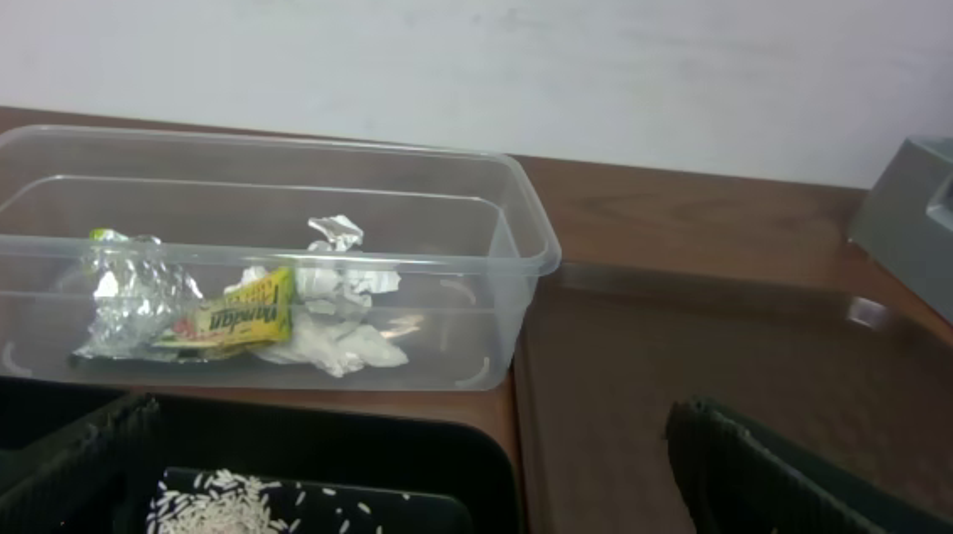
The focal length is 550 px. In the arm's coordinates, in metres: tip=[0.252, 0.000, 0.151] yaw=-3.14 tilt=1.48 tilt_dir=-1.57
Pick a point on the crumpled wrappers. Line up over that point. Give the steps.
Crumpled wrappers: at (238, 314)
Where the gripper would land: below the image
Offset right in the image ≈ -0.080 m
Offset up in the image ≈ 0.148 m
Image right, in the arm's axes = (cos(yaw), sin(yaw)) = (cos(-3.14), sin(-3.14)) = (-1.000, -0.002)
Image up, in the arm's axes = (-sin(yaw), cos(yaw)) = (0.002, -1.000)
Move = offset right × image right + offset up × image up = -0.080 × (-1.000, -0.002) + 0.148 × (0.002, -1.000) = (0.080, -0.148) m
Goal = tip + move = (0.252, 0.000) + (0.080, -0.148) = (0.332, -0.148) m
Length of the move = √(0.080² + (-0.148)²) = 0.168 m
Lined up before the move (within 0.02 m)? 0.168 ≥ 0.02, so no
